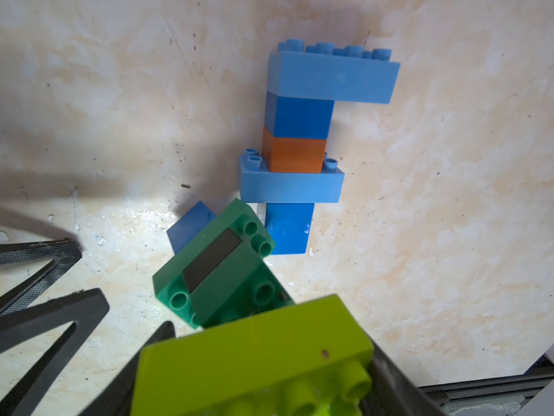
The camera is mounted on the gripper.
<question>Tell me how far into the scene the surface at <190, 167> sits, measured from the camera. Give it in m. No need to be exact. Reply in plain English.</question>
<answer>Measured from the camera, the surface at <190, 167> is 0.16 meters away.</answer>
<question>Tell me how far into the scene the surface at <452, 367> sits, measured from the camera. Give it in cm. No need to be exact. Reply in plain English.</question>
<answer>Relative to the camera, the surface at <452, 367> sits at a depth of 38 centimeters.</answer>
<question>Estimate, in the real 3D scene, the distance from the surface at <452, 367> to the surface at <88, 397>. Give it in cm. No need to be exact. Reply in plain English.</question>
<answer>The surface at <452, 367> and the surface at <88, 397> sit about 48 centimeters from each other.</answer>
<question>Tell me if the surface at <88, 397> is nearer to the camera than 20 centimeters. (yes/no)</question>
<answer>No</answer>
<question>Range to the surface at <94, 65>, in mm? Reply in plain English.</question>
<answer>Seen from the camera, the surface at <94, 65> lies at a depth of 118 millimeters.</answer>
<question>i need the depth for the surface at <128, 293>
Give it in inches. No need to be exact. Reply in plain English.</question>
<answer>Relative to the camera, the surface at <128, 293> sits at a depth of 8 inches.</answer>
